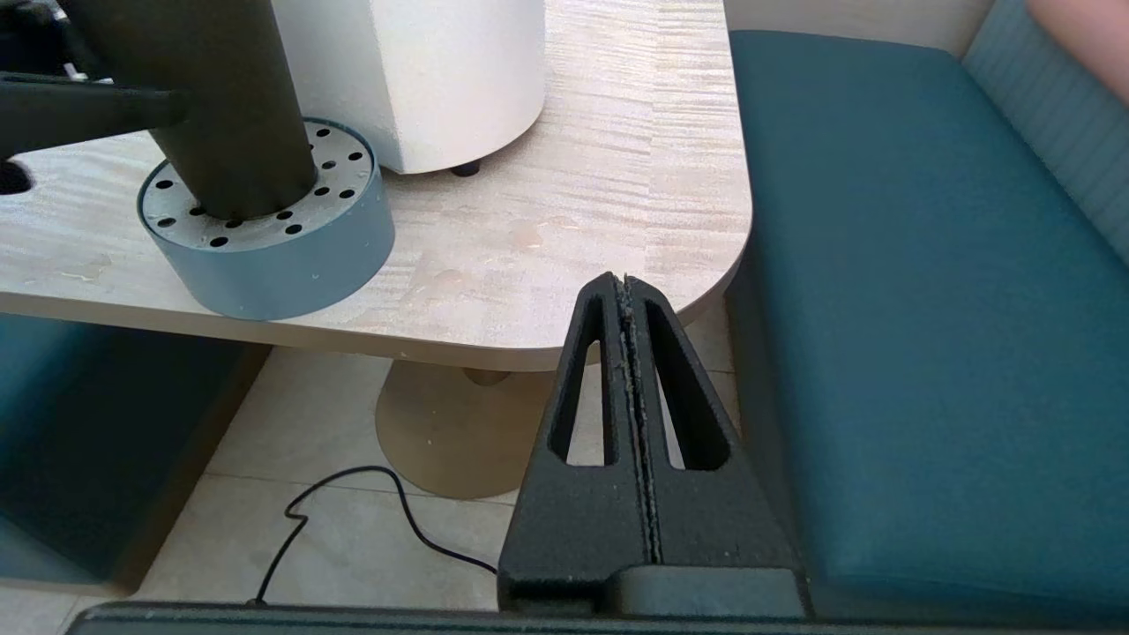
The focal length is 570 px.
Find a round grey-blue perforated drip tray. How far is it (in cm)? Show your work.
Location: (268, 267)
Edges: (167, 258), (383, 193)
Size in the image = √((383 - 167)² + (258 - 193)²) = 226 px
Real size ≈ 10.9 cm
Depth = focal length × real size / size in the image = 570 × 10.9 / 226 = 27.5 cm
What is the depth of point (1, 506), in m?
0.609
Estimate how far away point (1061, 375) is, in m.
0.609
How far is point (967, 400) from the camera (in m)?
0.589
